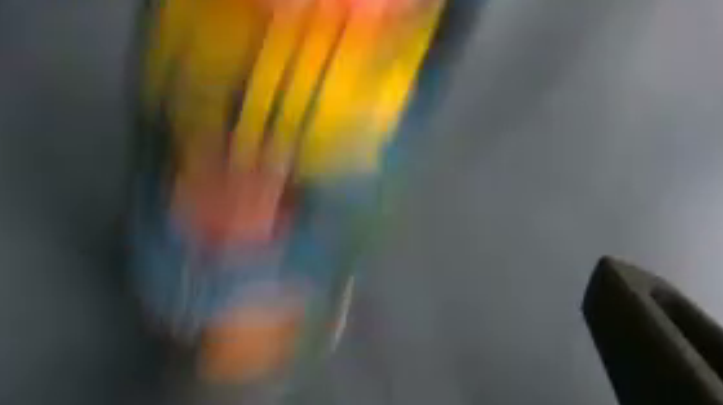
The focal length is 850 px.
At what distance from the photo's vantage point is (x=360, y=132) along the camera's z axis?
156 millimetres

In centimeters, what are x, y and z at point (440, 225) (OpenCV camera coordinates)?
(2.3, 0.8, 26.4)

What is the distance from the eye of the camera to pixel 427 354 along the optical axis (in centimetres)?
23.8

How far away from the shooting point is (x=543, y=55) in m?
0.312

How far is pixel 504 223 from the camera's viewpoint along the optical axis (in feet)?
0.881

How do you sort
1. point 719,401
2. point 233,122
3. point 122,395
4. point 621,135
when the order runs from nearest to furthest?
point 719,401
point 233,122
point 122,395
point 621,135

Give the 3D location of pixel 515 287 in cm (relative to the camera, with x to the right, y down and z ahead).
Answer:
(4.4, 2.6, 25.6)

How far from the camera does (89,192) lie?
249mm

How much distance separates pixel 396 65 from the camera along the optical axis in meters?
0.146

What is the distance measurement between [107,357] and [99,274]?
0.026m

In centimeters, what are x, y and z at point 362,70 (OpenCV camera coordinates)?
(0.0, -2.1, 14.3)

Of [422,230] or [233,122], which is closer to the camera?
[233,122]

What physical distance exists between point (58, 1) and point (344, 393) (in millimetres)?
167

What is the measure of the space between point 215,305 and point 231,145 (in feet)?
0.175

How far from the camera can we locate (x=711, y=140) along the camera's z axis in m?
0.302

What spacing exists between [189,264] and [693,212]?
0.171 metres

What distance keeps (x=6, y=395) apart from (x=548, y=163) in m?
0.181

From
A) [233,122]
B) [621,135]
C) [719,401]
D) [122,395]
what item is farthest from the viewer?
[621,135]

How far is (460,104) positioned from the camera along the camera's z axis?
29.3 cm

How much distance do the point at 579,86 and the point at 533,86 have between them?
16 mm

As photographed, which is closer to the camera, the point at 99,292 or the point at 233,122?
the point at 233,122

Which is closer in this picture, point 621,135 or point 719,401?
point 719,401

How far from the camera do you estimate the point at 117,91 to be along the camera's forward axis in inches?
10.58
